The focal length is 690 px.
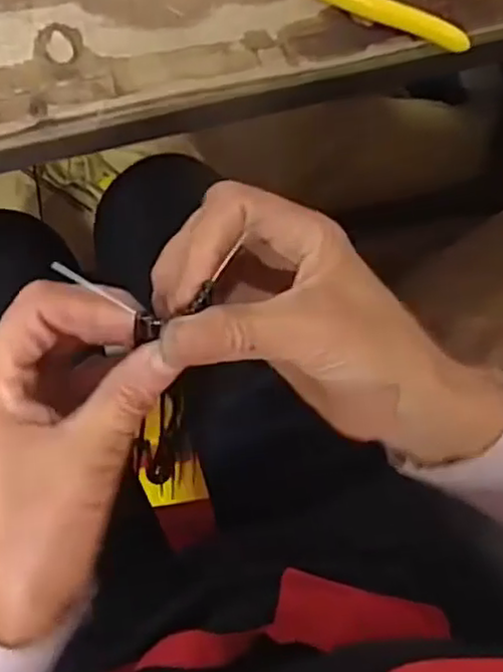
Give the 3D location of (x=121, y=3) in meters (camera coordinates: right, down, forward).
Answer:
(-0.071, -0.182, 0.367)

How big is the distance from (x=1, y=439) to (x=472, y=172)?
3.401ft

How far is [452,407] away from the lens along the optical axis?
282 mm

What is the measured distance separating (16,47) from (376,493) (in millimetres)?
357

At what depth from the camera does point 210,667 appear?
404 millimetres

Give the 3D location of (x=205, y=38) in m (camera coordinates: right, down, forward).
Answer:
(-0.025, -0.161, 0.368)

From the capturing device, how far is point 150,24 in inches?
14.48

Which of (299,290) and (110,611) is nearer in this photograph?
(299,290)

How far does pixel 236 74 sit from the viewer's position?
369 millimetres

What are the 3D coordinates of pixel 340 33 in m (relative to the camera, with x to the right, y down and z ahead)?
(0.048, -0.165, 0.377)

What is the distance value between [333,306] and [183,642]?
0.868 ft

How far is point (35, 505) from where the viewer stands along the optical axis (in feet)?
0.800

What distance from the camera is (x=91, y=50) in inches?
14.23

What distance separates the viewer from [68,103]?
1.172ft

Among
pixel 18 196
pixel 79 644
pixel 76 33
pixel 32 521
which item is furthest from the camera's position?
pixel 18 196

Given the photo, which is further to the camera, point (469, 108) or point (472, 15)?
point (469, 108)

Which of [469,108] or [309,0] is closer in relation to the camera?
[309,0]

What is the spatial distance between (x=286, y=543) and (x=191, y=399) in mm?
123

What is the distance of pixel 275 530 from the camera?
507 millimetres

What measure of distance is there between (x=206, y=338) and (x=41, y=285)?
0.212 ft

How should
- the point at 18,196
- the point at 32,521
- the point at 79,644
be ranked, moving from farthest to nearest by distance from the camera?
the point at 18,196 > the point at 79,644 > the point at 32,521

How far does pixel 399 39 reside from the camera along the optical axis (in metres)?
0.377

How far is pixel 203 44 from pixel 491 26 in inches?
6.24
